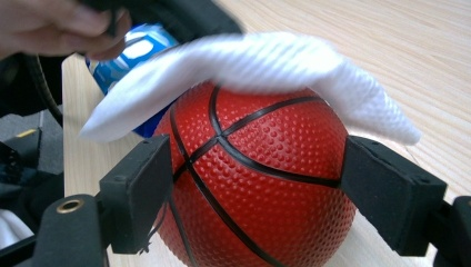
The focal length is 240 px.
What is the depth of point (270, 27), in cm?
38.5
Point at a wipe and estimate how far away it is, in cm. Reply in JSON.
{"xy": [270, 62], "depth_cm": 10.8}
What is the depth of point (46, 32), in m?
0.159
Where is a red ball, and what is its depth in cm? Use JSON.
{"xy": [257, 210], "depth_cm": 8.4}
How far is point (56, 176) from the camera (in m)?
0.374
